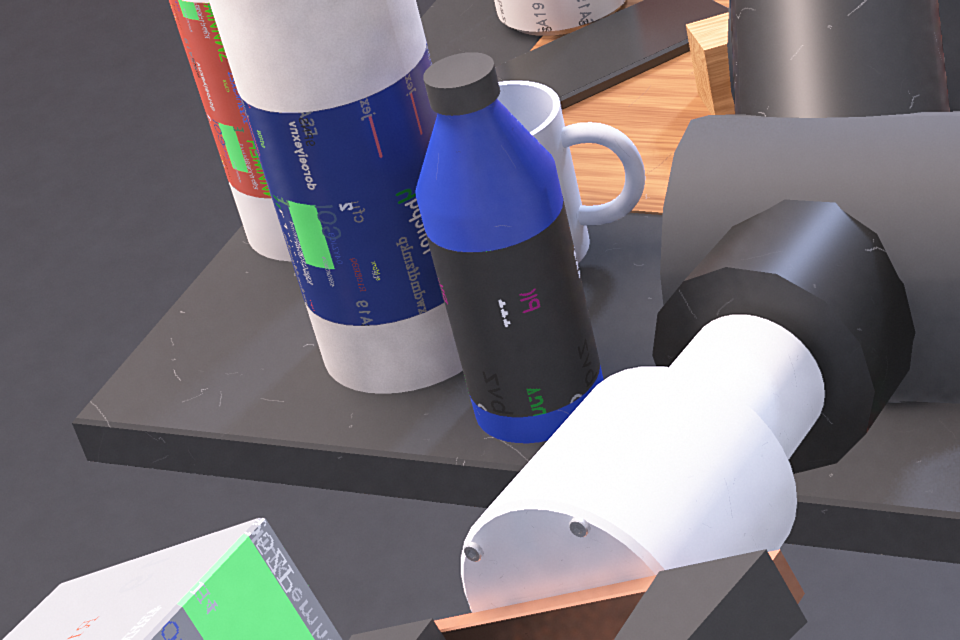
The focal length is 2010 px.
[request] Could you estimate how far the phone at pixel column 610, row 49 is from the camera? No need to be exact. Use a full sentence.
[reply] Looking through the camera, the phone at pixel column 610, row 49 is about 1181 mm away.
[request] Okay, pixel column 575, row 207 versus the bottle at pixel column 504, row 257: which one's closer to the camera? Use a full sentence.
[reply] In the comparison between pixel column 575, row 207 and the bottle at pixel column 504, row 257, the closer to the camera is the bottle at pixel column 504, row 257.
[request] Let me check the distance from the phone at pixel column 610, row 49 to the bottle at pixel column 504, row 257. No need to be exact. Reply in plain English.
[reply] Straight-line distance, the phone at pixel column 610, row 49 to the bottle at pixel column 504, row 257: 365 mm.
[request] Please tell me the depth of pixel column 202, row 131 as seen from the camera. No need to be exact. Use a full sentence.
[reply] The estimated depth of pixel column 202, row 131 from the camera is 3333 mm.
